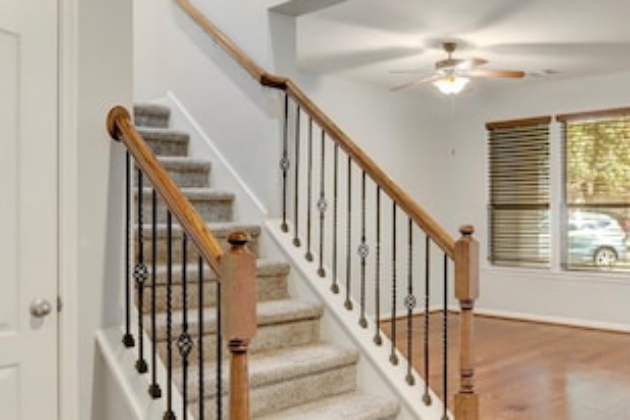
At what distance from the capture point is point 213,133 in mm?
4107

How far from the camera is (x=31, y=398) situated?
231 centimetres

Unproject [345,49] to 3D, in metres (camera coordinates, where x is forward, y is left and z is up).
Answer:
(5.66, -0.29, 1.37)

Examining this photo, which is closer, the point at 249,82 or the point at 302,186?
the point at 249,82

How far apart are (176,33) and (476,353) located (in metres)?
3.38

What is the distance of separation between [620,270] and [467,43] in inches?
108

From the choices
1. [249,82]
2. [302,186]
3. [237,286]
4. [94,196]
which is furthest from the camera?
[302,186]

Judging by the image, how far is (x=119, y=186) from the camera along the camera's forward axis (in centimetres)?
258

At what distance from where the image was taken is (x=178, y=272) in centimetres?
303

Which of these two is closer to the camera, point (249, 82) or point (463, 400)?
point (463, 400)

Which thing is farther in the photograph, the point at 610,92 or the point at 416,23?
the point at 610,92

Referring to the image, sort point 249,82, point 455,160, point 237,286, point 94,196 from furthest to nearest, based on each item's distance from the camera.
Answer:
point 455,160 → point 249,82 → point 94,196 → point 237,286

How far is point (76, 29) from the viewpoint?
2.48 metres

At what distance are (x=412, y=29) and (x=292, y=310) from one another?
2817mm

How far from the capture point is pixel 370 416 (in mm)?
2619

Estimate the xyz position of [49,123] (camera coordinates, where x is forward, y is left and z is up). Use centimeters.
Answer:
(241, 91, 30)

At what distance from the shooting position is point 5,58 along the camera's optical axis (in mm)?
2316

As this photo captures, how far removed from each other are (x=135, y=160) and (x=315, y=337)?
1.20m

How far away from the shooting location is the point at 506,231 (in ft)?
23.3

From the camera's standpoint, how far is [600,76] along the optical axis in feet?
20.5

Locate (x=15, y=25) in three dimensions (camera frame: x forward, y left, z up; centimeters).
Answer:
(234, 99, 61)

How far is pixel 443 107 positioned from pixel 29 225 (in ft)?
19.6

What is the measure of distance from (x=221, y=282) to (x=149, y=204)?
47.0 inches
